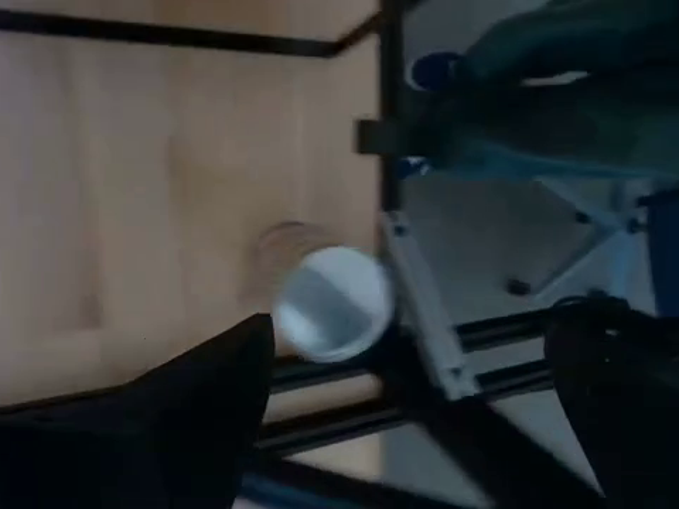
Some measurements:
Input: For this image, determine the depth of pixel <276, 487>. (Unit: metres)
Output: 0.239 metres
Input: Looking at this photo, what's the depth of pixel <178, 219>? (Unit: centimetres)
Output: 32.2 centimetres
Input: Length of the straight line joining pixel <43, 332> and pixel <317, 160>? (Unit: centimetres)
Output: 21.6 centimetres
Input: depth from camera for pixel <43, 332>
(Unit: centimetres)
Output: 30.9 centimetres
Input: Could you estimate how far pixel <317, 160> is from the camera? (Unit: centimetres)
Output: 34.6 centimetres
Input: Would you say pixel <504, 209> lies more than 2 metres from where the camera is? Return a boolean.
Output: False
